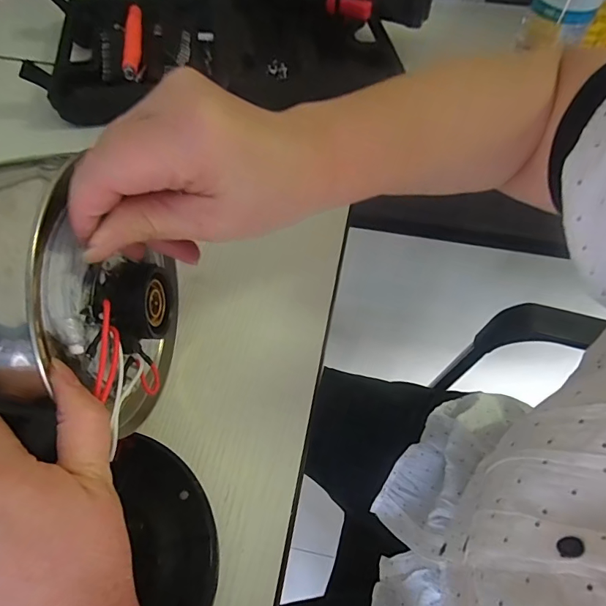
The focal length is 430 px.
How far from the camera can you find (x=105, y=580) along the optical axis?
14.4 cm

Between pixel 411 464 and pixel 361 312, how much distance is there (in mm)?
325

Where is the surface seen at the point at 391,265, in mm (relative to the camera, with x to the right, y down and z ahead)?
(132, -50, 671)

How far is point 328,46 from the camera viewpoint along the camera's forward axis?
0.490 metres

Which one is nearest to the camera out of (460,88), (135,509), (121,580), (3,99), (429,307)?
(121,580)

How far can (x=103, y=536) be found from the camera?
0.148m

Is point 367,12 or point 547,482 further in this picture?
point 367,12

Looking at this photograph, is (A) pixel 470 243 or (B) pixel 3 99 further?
(A) pixel 470 243

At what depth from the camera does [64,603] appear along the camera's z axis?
5.22 inches

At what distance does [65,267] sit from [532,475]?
247mm

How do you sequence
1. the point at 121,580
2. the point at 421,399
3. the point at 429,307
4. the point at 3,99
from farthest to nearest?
1. the point at 429,307
2. the point at 421,399
3. the point at 3,99
4. the point at 121,580

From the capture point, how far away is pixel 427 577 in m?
0.370

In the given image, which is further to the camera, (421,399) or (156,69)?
(421,399)

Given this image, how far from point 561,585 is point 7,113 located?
0.576 meters

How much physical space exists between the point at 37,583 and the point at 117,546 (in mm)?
29

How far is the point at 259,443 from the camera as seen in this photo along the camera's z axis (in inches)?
10.04

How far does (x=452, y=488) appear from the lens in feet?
1.322

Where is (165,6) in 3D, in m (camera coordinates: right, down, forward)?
(-0.160, -0.333, 0.535)

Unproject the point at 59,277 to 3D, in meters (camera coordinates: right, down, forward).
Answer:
(-0.102, -0.009, 0.177)

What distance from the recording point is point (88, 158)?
6.21 inches

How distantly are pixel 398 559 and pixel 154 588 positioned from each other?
0.309m

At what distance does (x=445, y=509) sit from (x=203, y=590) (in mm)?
276

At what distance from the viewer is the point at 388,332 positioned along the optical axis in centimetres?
74.5
